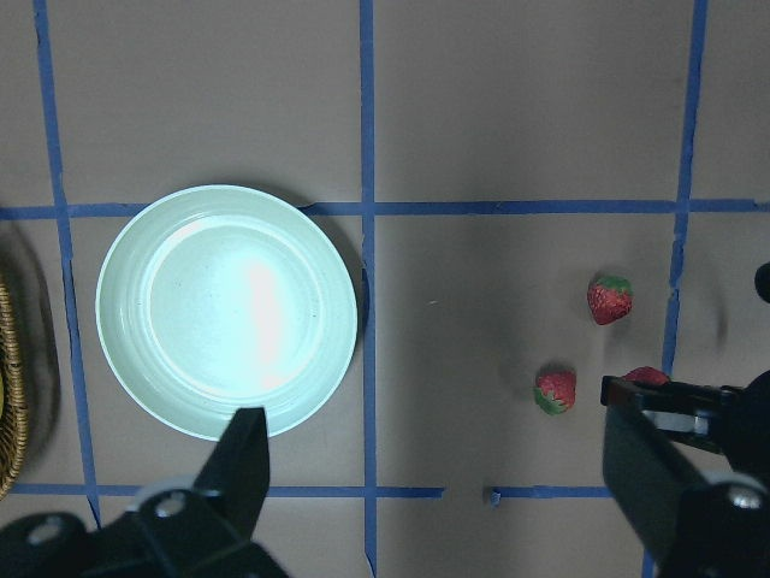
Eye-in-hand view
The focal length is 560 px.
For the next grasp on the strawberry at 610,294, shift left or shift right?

right

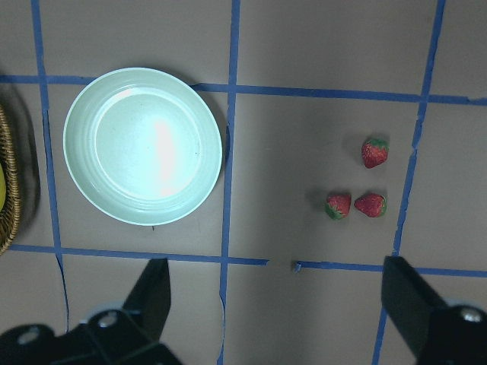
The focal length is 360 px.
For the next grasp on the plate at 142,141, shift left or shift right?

left

